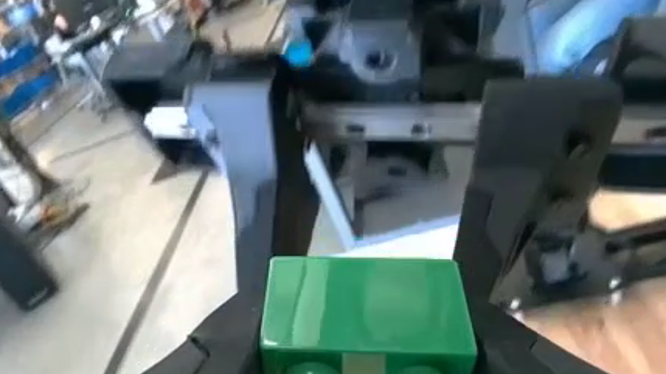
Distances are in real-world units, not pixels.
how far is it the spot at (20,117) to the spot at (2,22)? ~0.93 m
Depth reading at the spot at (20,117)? Estimated at 5.03 m.
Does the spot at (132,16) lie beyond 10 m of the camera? No
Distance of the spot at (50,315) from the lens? I'd say 2.82 m.
